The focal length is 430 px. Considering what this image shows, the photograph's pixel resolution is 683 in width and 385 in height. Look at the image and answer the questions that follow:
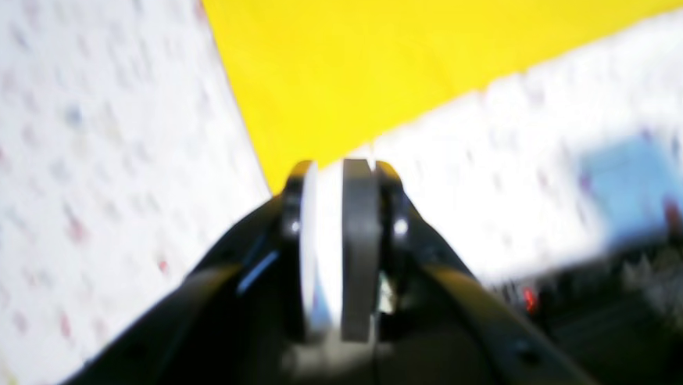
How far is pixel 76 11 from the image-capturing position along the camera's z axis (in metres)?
0.334

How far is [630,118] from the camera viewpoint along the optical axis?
0.899 feet

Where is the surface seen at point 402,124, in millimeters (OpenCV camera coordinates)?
(40, -45, 288)

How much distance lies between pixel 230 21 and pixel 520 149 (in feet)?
0.734

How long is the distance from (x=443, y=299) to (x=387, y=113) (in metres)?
0.227

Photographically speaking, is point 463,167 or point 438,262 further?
point 463,167

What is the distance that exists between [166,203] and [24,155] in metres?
0.114

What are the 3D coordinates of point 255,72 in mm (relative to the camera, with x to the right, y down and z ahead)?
(-61, -84, 307)

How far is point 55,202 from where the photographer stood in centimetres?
28.8

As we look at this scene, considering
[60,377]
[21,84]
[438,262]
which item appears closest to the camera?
[438,262]

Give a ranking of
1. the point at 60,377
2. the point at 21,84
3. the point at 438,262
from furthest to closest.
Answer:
the point at 21,84 > the point at 60,377 > the point at 438,262

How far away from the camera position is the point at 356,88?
11.73 inches

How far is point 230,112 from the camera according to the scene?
0.300 m

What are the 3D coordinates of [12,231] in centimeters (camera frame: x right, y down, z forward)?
(-22.3, 2.6, 28.3)

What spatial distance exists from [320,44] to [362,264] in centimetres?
24.6

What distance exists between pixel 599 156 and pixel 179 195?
0.272 meters

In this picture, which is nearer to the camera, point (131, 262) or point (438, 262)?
point (438, 262)

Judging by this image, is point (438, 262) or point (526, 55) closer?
point (438, 262)

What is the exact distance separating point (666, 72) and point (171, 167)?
0.334 metres

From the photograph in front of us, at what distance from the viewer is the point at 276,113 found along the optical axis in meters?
0.297

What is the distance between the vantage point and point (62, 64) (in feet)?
1.053

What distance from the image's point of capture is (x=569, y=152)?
27.1 cm

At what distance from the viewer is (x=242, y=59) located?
311 millimetres
